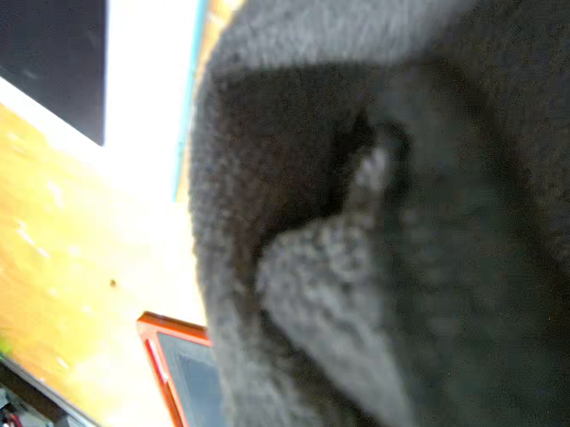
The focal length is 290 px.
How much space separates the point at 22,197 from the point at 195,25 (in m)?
0.14

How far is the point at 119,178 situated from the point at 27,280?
0.14 m

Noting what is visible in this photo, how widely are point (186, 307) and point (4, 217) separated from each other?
12.9cm

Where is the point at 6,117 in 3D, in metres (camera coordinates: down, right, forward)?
(-0.039, -0.122, 0.134)

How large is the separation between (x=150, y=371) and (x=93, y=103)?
0.13 metres

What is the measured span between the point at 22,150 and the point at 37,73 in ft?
0.15

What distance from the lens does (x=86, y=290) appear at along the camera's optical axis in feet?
0.53

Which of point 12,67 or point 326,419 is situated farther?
point 12,67

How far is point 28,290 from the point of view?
0.20 meters

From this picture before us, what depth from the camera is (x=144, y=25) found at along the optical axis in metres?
0.08

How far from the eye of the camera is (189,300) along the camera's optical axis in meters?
0.13

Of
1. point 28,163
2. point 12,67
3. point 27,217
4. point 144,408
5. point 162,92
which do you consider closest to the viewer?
point 162,92

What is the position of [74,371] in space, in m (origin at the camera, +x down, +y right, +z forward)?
(0.106, -0.150, 0.217)

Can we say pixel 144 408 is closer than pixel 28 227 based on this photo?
No

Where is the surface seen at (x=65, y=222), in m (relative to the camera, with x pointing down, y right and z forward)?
(0.004, -0.106, 0.146)

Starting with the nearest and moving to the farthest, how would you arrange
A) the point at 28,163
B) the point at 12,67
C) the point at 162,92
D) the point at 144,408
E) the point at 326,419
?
the point at 326,419
the point at 162,92
the point at 12,67
the point at 28,163
the point at 144,408

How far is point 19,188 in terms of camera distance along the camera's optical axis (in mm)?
153

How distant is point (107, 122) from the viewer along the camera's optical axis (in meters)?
0.11

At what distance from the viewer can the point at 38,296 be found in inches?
7.64

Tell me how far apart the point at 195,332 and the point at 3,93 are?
0.12m

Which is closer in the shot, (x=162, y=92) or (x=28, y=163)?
(x=162, y=92)

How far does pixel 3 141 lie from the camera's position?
0.14m

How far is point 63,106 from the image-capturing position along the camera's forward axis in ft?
0.37
